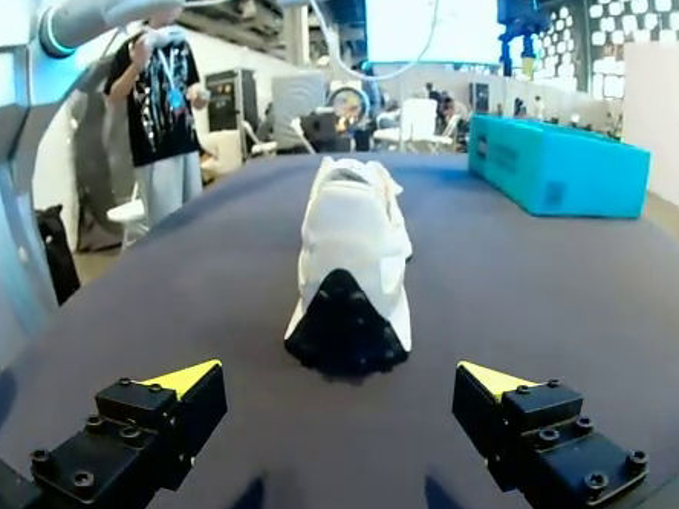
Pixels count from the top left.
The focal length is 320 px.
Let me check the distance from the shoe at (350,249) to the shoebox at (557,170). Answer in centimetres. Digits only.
44.0
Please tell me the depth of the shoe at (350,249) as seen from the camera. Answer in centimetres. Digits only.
17.7
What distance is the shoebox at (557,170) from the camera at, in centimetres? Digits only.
41.9
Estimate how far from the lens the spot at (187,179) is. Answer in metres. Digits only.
1.445
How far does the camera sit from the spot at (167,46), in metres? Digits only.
1.090
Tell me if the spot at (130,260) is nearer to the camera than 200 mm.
no
